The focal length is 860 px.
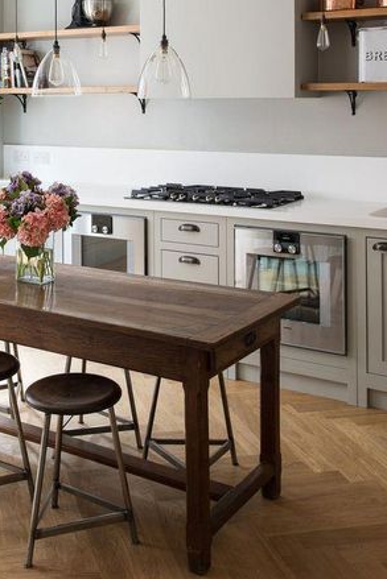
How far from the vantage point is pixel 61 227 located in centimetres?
348

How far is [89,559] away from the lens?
3019 millimetres

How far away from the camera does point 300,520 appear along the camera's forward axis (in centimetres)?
332

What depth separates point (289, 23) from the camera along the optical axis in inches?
187

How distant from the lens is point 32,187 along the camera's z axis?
355cm

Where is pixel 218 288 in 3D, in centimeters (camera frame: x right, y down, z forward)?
(10, -1, 348)

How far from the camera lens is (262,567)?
9.80 feet

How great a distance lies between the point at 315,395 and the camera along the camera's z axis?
4738 mm

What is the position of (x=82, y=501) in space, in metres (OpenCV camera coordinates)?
(-0.44, 0.85, 3.46)

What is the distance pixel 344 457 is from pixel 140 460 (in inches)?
40.7

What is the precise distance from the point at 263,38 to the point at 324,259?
4.41 feet

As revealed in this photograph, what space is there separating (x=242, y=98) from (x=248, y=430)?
2.04m

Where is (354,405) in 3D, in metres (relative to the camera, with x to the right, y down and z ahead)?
(0.85, 0.61, 4.59)

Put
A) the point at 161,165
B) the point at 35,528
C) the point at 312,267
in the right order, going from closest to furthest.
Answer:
1. the point at 35,528
2. the point at 312,267
3. the point at 161,165

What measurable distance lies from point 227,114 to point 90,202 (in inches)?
42.2

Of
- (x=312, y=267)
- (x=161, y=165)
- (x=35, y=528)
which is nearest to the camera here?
(x=35, y=528)

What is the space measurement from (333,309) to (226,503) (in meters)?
1.64

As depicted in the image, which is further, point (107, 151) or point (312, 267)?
point (107, 151)

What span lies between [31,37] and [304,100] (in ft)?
6.76

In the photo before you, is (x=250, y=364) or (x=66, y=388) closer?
(x=66, y=388)

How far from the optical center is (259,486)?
11.0ft

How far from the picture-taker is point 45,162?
6369 millimetres

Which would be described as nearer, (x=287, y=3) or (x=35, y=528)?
(x=35, y=528)
